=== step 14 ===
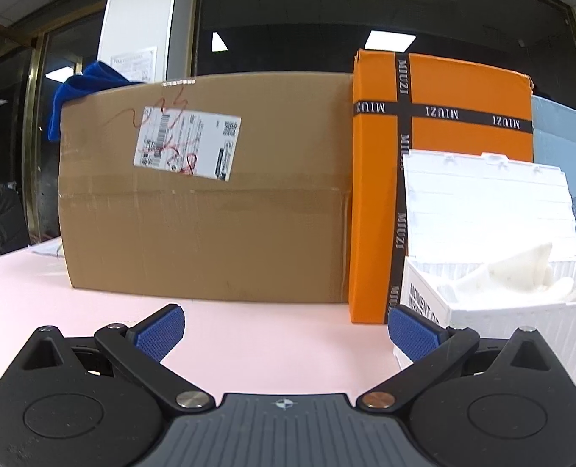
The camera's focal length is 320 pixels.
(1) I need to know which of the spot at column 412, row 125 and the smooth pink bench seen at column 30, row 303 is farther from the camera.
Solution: smooth pink bench seen at column 30, row 303
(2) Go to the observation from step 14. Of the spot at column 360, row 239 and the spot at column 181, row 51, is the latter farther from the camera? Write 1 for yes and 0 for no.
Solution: 1
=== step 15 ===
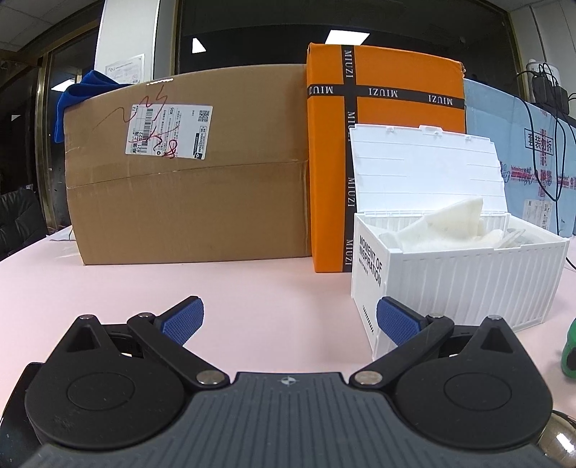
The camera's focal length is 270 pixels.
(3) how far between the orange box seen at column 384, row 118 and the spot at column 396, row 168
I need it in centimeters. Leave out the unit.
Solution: 6.6
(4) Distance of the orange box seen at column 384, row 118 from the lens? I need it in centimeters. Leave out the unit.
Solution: 28.1
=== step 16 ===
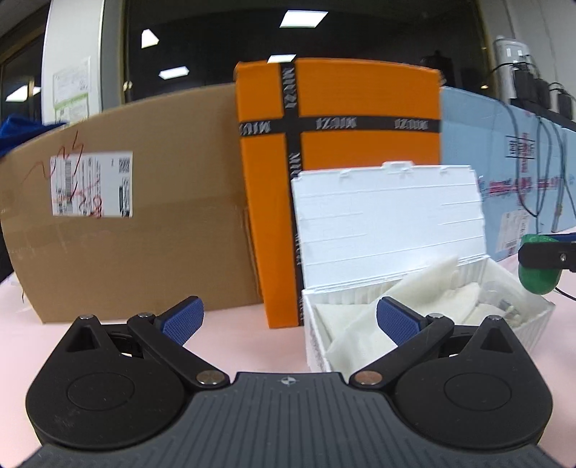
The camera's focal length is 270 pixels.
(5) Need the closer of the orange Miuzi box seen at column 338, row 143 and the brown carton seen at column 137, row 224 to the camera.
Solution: orange Miuzi box
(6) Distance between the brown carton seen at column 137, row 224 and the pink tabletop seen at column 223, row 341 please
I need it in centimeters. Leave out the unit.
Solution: 17.7
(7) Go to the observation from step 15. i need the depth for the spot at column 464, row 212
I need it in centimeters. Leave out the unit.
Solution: 24.7
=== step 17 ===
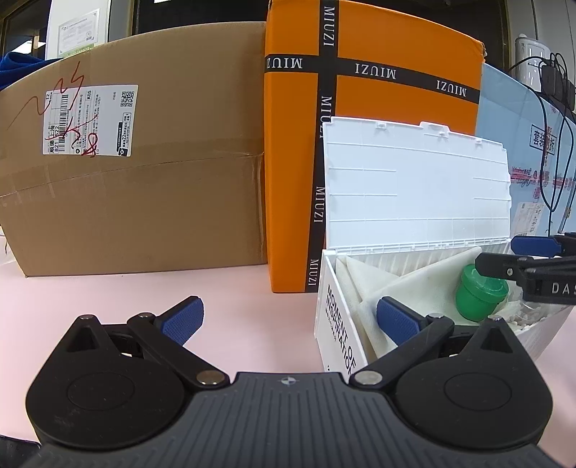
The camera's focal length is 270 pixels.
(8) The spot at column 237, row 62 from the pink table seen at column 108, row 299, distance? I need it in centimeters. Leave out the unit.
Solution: 30.2
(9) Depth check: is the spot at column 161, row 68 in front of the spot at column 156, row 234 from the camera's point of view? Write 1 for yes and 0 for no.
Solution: 1
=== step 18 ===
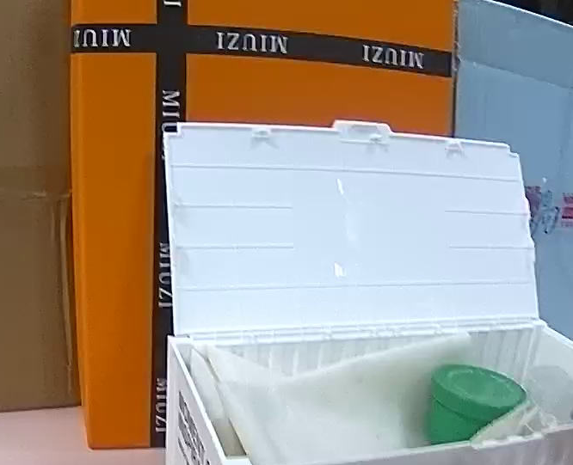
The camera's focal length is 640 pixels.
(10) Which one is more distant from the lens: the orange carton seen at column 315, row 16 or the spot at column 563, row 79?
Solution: spot at column 563, row 79
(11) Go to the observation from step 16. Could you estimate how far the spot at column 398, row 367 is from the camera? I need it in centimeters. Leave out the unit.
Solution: 6.4
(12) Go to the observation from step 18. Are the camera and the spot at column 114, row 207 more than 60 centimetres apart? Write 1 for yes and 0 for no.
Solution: 0
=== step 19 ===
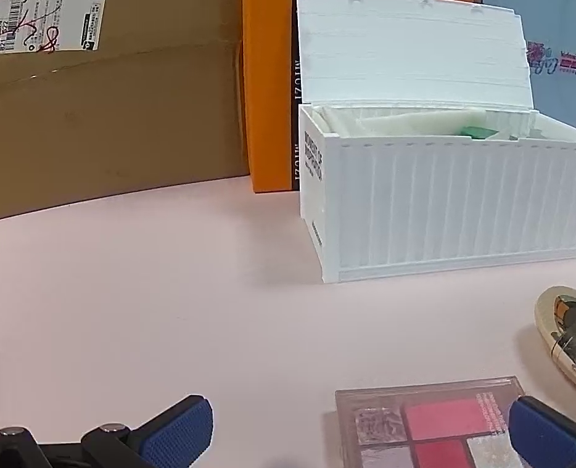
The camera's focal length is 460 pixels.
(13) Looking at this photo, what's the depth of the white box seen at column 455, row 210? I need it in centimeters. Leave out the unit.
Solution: 28.0
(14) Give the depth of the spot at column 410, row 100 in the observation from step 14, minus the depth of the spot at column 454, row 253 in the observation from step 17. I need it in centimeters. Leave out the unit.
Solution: 6.7
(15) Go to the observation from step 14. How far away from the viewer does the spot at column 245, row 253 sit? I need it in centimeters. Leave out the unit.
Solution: 38.2
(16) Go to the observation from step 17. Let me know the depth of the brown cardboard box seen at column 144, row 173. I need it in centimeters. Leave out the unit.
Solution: 25.0
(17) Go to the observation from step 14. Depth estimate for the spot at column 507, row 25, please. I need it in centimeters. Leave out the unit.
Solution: 231.8
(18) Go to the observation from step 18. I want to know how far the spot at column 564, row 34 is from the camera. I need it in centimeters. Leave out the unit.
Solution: 43.8
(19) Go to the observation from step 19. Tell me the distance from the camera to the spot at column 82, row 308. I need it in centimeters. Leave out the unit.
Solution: 28.3
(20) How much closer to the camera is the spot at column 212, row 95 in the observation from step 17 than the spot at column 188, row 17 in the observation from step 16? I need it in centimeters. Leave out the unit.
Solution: 209.3
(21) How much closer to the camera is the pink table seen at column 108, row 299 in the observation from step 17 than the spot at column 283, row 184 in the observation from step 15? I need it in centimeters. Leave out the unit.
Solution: 9.5
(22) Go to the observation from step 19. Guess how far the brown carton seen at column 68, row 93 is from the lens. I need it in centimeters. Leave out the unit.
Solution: 40.8
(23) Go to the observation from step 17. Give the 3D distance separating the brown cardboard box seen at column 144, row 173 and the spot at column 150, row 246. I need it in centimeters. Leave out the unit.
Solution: 9.4
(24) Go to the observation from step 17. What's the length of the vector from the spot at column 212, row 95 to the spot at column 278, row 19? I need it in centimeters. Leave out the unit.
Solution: 10.1
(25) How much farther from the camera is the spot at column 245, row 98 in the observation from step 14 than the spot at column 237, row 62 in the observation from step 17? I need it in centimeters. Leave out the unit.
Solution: 13.1
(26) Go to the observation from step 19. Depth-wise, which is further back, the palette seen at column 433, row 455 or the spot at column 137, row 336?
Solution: spot at column 137, row 336
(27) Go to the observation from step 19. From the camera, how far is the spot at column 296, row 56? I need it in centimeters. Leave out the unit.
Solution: 38.3
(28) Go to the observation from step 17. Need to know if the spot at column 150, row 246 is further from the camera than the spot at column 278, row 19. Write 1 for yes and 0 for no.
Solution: 1
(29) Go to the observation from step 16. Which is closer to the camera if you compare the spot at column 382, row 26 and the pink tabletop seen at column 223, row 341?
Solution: pink tabletop seen at column 223, row 341
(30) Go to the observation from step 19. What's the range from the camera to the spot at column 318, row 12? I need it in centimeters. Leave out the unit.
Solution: 34.7
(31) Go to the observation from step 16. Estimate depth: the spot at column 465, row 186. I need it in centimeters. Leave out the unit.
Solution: 24.3
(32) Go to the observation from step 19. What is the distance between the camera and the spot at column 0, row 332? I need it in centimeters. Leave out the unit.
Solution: 26.2
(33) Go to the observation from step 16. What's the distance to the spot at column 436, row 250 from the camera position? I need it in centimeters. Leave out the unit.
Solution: 23.8
